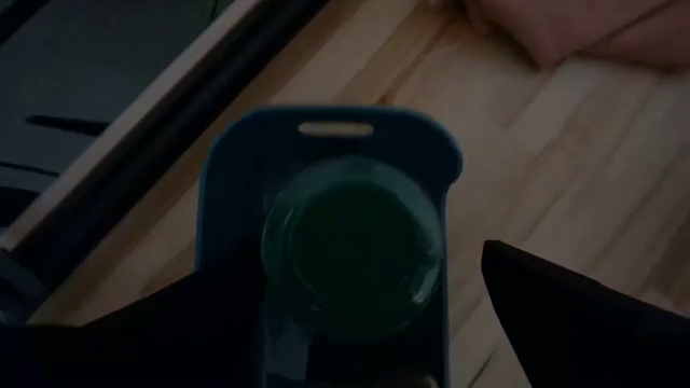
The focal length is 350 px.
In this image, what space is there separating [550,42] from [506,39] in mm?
26

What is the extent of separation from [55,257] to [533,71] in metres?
0.28

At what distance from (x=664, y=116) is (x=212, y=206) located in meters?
0.27

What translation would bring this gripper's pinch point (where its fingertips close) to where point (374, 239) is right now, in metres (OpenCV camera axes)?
(-0.003, -0.009, -0.023)

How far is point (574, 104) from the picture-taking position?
212mm

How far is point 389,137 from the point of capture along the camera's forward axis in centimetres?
15.9

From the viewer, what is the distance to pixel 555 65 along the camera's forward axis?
0.21 meters

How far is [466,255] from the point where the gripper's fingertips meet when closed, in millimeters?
106

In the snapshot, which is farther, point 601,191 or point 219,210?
point 601,191

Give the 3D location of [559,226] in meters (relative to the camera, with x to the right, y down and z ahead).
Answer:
(0.124, 0.017, 0.202)

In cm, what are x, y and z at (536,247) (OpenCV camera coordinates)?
(10.9, 2.9, 20.0)

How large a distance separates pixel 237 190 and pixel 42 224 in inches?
3.94

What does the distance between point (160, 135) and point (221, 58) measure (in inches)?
2.04

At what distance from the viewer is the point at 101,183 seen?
17.4 centimetres

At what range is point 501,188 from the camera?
0.20m

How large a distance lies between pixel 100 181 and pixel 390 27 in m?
0.18

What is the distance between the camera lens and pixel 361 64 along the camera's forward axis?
208 millimetres

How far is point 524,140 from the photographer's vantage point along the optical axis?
20.7 centimetres

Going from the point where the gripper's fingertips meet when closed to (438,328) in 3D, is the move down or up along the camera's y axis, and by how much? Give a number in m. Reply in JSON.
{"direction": "down", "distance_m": 0.044}

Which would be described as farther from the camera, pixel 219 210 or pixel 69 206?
pixel 69 206

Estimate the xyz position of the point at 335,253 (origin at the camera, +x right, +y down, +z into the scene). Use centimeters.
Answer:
(-0.3, 1.4, 8.6)

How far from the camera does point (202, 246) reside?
131 millimetres

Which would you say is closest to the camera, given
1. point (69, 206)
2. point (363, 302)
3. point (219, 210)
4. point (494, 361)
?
point (363, 302)

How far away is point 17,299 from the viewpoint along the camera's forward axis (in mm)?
154

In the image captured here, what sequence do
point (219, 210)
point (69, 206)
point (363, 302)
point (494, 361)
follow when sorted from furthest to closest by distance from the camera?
point (494, 361), point (69, 206), point (219, 210), point (363, 302)

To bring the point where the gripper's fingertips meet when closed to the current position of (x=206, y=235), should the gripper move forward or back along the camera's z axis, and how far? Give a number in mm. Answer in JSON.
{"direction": "forward", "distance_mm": 25}

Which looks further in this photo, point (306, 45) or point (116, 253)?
point (306, 45)
